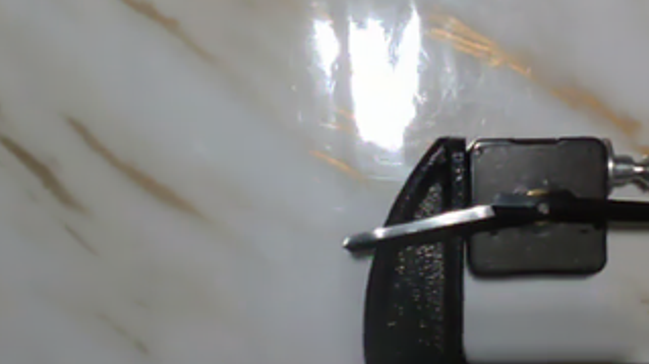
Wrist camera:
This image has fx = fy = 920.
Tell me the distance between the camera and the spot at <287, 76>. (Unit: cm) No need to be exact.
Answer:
Around 40 cm.
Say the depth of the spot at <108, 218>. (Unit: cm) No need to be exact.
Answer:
40 cm from the camera.
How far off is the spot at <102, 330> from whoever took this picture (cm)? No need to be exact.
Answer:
Maybe 40 cm.
